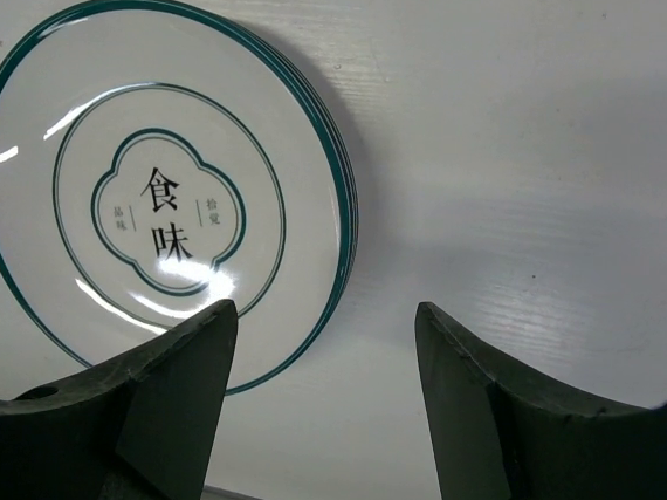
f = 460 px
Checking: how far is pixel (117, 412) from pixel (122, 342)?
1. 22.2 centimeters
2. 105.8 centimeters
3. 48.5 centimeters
1. 22.2 centimeters

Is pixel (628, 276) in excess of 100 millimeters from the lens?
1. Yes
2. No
1. Yes

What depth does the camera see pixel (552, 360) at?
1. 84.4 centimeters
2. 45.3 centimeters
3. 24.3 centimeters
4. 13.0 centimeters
3. 24.3 centimeters

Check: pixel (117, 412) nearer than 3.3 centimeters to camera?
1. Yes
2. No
2. No

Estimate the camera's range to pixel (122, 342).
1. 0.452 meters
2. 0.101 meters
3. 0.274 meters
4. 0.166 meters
3. 0.274 meters

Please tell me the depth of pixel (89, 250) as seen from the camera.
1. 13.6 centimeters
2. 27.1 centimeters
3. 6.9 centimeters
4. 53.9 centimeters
2. 27.1 centimeters

